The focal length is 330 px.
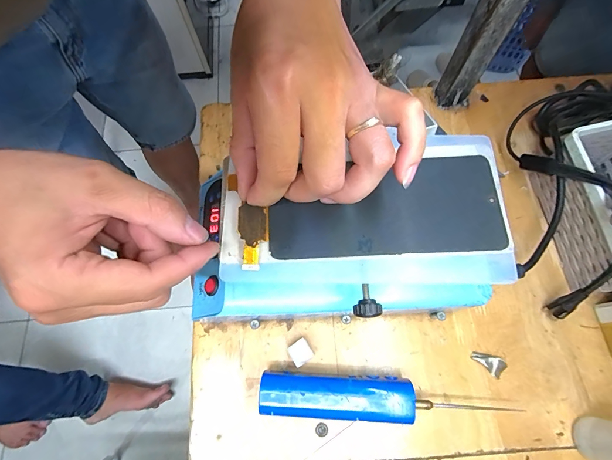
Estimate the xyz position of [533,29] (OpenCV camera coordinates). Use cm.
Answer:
(50.6, -44.6, 72.4)

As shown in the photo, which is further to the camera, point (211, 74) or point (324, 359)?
point (211, 74)

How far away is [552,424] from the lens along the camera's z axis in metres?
0.286

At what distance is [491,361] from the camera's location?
0.300 meters

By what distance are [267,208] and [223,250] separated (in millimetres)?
39

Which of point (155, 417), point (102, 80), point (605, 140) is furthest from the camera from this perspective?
point (155, 417)

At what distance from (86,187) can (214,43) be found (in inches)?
54.80

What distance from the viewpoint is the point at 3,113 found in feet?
1.319

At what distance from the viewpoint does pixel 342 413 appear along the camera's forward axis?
10.66 inches

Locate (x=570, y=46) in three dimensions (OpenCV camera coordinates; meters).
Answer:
(0.477, -0.331, 0.588)

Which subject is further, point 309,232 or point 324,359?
point 324,359

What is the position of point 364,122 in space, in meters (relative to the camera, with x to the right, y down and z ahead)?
(0.030, -0.055, 0.169)

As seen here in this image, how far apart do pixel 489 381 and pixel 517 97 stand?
33.2cm

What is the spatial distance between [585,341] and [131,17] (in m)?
0.686

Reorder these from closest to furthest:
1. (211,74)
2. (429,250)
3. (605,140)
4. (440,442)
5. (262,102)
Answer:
(262,102), (429,250), (440,442), (605,140), (211,74)

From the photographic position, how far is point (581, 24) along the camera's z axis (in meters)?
0.562

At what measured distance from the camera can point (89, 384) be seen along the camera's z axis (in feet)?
2.747

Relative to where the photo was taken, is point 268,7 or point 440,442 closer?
point 268,7

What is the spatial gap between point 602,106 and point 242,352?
46.5cm

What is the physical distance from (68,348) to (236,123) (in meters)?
1.118

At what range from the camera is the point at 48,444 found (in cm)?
88.2

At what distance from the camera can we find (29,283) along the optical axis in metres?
0.142

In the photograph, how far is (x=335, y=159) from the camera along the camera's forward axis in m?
0.168
